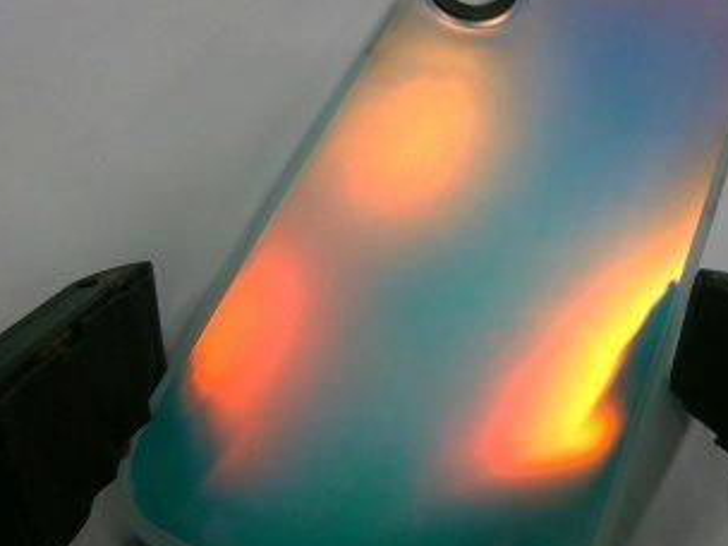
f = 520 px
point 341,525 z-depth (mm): 77
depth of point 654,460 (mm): 78
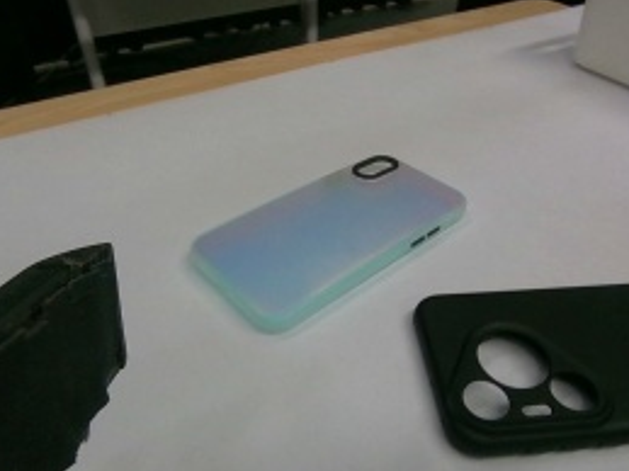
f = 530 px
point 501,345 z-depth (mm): 222
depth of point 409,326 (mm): 239
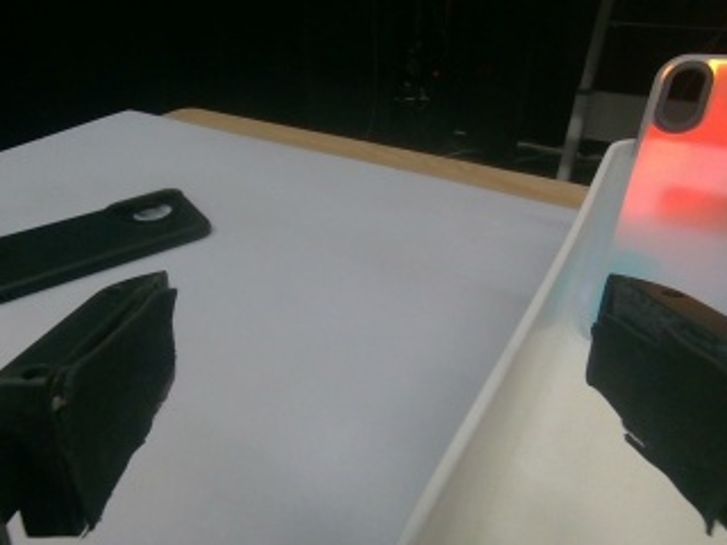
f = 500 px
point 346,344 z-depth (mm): 271
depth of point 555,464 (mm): 210
